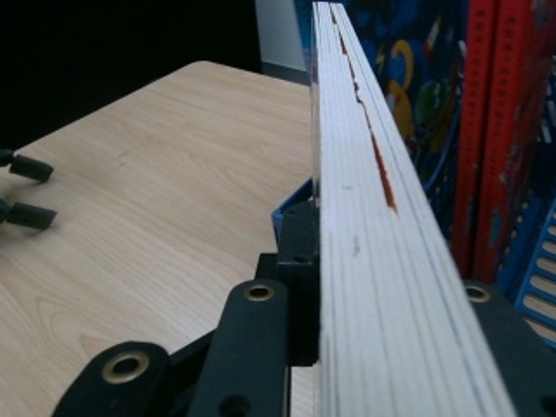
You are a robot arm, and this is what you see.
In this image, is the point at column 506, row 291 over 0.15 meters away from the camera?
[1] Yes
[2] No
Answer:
[1] Yes
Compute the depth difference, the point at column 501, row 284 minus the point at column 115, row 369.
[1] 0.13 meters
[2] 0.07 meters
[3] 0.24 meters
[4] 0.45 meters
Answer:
[3] 0.24 meters
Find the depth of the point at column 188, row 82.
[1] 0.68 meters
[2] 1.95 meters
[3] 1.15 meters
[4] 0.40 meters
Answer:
[1] 0.68 meters
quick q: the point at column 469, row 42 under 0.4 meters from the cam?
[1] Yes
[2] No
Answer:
[1] Yes
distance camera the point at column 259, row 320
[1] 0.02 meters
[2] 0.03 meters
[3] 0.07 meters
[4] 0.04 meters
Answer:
[3] 0.07 meters
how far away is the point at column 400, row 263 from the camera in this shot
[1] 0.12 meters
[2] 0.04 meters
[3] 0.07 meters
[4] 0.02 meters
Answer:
[3] 0.07 meters
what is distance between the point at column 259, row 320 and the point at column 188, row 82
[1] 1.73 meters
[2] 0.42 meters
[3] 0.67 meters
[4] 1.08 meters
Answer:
[3] 0.67 meters
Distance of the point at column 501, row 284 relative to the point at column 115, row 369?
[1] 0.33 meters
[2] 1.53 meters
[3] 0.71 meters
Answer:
[1] 0.33 meters
